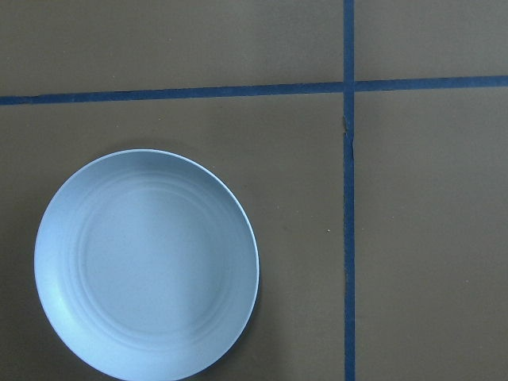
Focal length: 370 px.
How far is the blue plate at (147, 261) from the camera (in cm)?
38.7
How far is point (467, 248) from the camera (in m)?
0.356
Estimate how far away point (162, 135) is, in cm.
38.6
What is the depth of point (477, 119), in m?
0.353
